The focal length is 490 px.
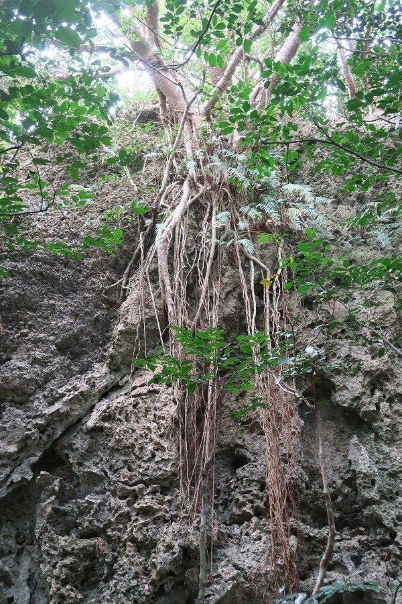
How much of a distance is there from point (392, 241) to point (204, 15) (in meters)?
2.63

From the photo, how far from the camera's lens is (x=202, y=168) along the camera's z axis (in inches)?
163

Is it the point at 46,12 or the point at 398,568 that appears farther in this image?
the point at 398,568

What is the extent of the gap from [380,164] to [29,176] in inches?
115

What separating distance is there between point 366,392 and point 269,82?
1919 mm

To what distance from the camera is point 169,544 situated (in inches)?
99.6

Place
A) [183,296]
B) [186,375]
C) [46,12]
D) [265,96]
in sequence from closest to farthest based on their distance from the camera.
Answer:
[46,12] < [186,375] < [183,296] < [265,96]

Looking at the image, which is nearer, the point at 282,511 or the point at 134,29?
the point at 282,511

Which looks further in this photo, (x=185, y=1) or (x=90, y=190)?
(x=90, y=190)

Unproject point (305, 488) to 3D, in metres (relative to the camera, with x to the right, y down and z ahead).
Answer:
(0.61, 1.08, 2.85)

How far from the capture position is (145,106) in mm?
5246

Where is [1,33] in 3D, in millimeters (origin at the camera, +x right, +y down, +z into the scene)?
(-802, -1076, 1963)

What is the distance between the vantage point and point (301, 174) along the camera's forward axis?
14.1ft

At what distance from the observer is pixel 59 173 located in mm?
4402

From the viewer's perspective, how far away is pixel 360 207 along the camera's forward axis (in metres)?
3.89

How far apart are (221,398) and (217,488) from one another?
0.56 m

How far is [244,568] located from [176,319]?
59.5 inches

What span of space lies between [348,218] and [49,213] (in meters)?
2.33

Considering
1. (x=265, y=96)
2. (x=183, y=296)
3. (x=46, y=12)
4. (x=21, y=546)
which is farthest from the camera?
(x=265, y=96)

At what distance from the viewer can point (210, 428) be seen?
2.93 meters

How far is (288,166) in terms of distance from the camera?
9.09 feet

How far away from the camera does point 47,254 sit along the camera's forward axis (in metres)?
3.64

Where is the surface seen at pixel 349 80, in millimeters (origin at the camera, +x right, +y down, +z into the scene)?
(1463, -2177, 4828)
